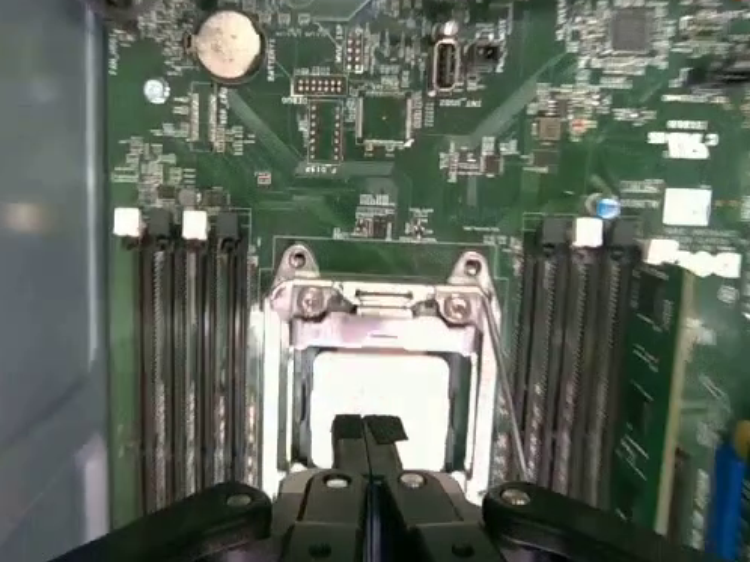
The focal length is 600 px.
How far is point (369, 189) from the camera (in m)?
0.193
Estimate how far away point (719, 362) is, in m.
0.195
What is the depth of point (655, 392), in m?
0.171
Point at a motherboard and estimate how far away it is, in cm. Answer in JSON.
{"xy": [383, 161], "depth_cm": 19.2}
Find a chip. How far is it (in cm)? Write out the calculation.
Position in the image: (630, 26)
Edge pixels: (631, 9), (631, 51)
Size in the image = 51 − 9 = 42 px
Actual size ≈ 1.3 cm
Distance = focal length × actual size / size in the image = 600 × 1.3 / 42 = 18.6 cm
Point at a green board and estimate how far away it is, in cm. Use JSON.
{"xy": [654, 97], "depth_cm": 18.6}
